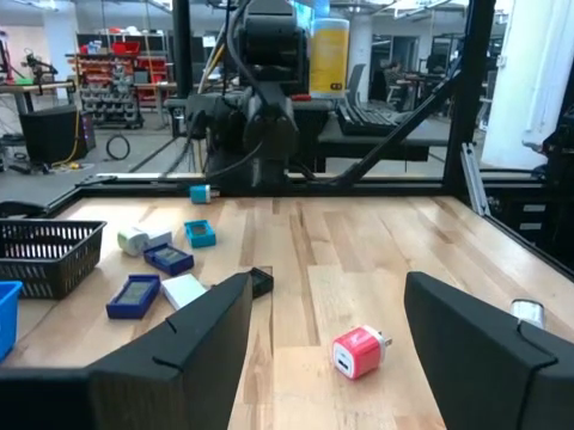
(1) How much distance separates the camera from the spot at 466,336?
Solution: About 7.4 centimeters.
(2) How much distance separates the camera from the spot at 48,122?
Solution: About 346.2 centimeters.
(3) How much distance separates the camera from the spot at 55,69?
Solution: About 381.0 centimeters.
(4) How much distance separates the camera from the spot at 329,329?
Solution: About 37.8 centimeters.
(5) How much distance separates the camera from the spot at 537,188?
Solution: About 77.9 centimeters.
